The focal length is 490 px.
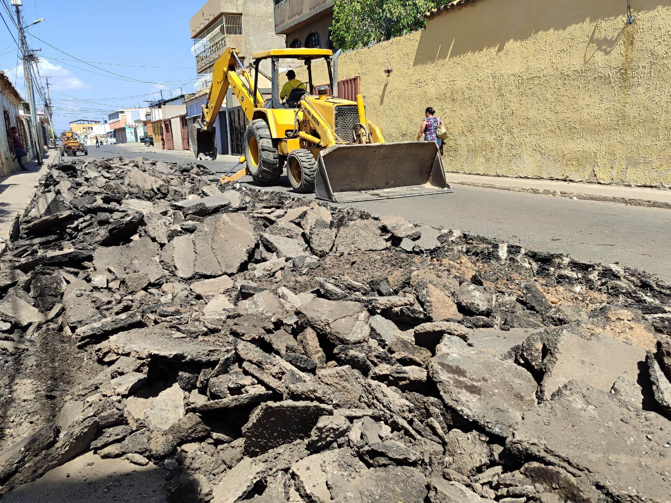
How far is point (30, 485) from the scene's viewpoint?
8.14 feet

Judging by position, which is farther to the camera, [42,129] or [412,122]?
[42,129]

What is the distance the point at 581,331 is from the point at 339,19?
785 inches

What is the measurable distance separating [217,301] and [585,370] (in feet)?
9.19

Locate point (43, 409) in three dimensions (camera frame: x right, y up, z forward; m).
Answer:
(-1.86, -1.01, 3.12)

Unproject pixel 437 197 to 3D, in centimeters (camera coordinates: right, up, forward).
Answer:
(191, 101, 927)

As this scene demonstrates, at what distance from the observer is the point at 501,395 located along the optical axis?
262 centimetres

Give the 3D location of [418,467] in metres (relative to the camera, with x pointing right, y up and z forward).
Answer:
(0.42, -1.09, 2.45)

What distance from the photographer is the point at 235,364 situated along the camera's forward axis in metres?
3.17

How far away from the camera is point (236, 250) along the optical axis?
5245 mm

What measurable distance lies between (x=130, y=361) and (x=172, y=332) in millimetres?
350

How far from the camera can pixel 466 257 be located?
4.86 metres

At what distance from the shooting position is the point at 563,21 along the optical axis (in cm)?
1103

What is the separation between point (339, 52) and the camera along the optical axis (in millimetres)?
10914

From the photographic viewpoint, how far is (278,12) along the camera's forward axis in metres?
29.6

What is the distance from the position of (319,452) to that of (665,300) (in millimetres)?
2963

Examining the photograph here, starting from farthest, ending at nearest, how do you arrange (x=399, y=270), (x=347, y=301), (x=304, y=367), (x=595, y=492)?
(x=399, y=270)
(x=347, y=301)
(x=304, y=367)
(x=595, y=492)

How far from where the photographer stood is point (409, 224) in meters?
5.65

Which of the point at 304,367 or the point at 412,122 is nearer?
the point at 304,367

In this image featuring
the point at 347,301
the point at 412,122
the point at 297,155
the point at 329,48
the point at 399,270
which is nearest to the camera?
the point at 347,301

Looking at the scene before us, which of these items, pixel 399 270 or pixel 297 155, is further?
pixel 297 155

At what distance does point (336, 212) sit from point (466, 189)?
540 centimetres

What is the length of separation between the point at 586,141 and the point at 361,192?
5.50m
